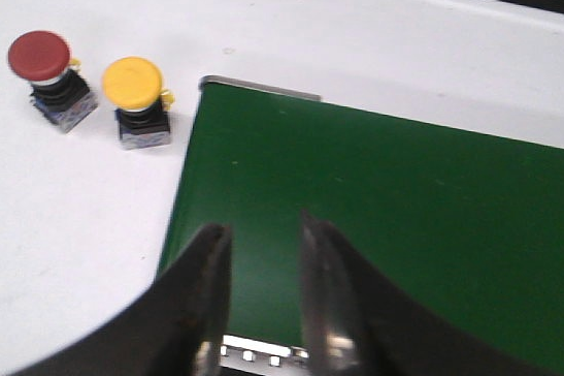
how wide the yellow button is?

36 millimeters

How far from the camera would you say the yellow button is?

322 millimeters

